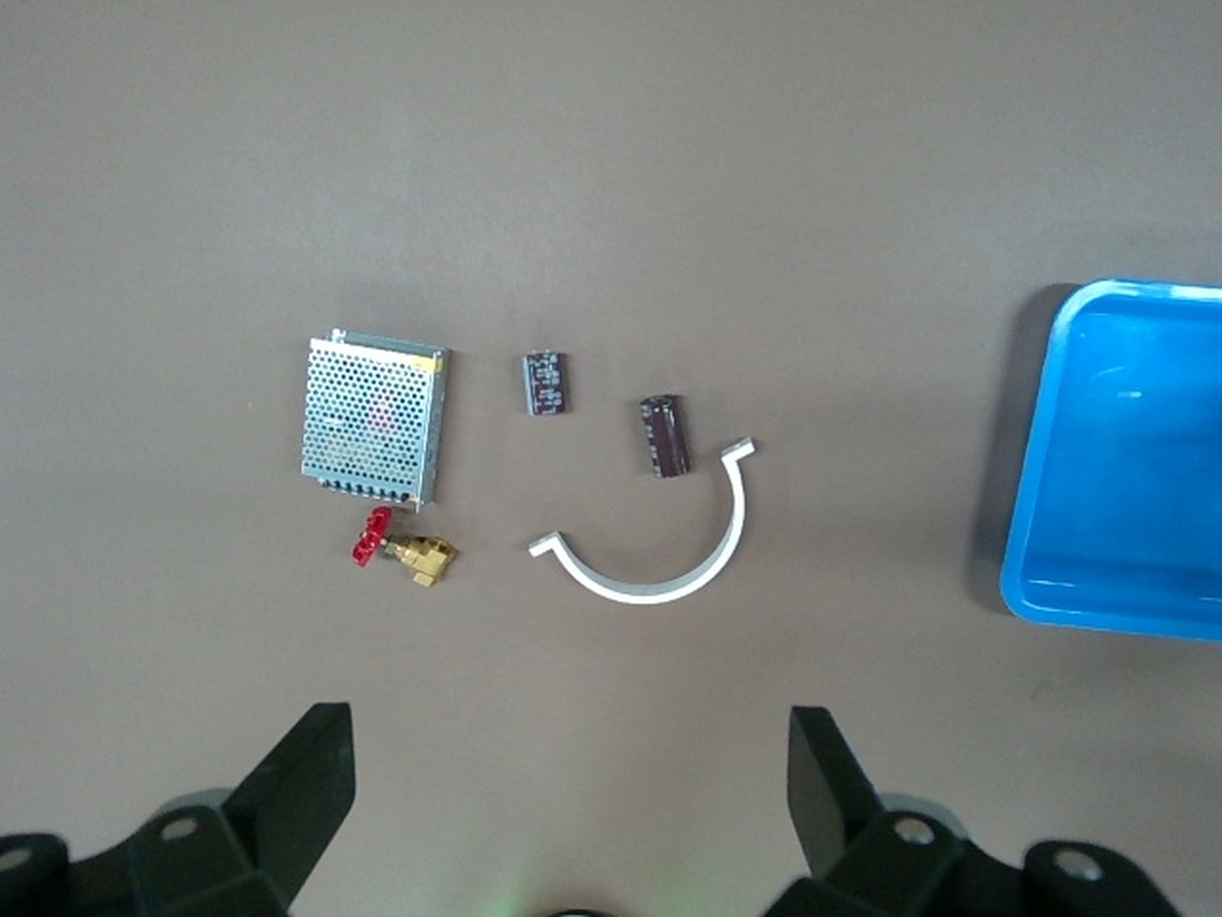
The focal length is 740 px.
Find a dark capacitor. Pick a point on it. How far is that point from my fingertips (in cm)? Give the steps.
Where the fingertips would meet: pixel (570, 746), depth ≈ 16.4 cm
Dark capacitor: pixel (667, 438), depth ≈ 57.5 cm
Ahead = object depth - fingertip depth = 57.5 - 16.4 = 41.1 cm
Right of the fingertips ≈ 4.9 cm
Down from the fingertips ≈ -8.4 cm
Total distance = sqrt(ahead^2 + right^2 + down^2) = sqrt(41.1^2 + 4.9^2 + (-8.4)^2) = 42.2 cm
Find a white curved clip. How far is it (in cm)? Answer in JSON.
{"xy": [659, 593], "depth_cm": 60.8}
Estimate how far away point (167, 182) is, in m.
0.584
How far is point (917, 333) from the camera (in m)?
0.569
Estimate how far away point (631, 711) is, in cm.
65.0
